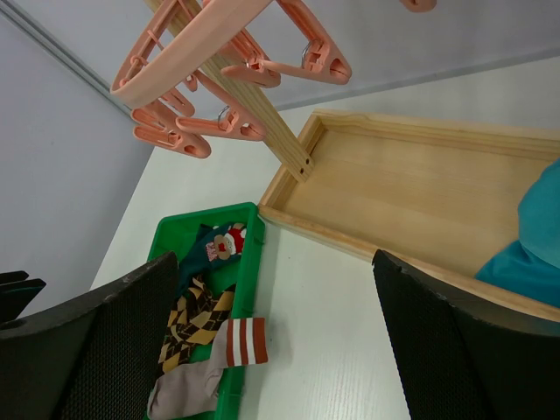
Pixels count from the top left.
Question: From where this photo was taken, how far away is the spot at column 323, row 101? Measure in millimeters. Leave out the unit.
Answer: 760

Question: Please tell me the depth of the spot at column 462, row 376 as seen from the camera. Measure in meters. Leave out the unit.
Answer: 0.077

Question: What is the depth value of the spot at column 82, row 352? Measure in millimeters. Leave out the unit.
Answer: 76

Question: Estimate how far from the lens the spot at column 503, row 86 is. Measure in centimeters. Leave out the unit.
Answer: 54.7

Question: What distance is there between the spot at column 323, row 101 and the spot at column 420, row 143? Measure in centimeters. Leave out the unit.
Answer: 27.2

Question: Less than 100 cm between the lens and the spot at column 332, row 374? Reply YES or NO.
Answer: YES

